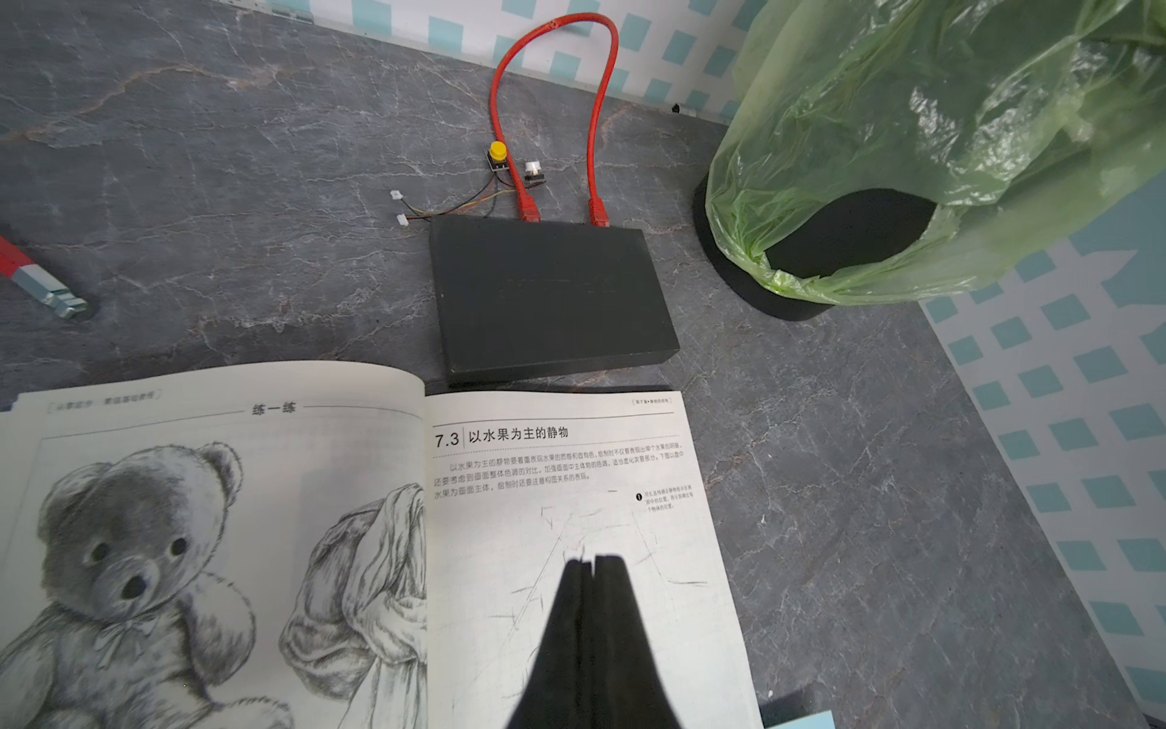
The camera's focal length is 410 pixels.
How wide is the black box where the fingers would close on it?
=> 10.4 centimeters
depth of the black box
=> 27.0 centimeters
